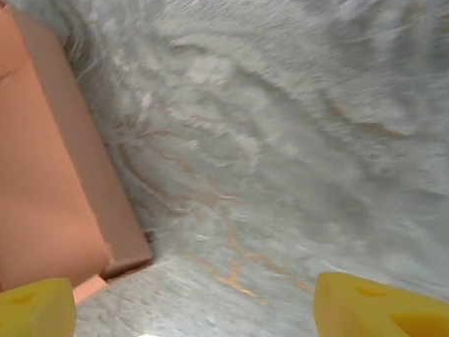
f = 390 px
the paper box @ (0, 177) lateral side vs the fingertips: left
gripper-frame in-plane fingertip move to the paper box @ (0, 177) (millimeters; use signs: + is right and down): (-116, 46)
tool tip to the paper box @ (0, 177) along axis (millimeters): 136
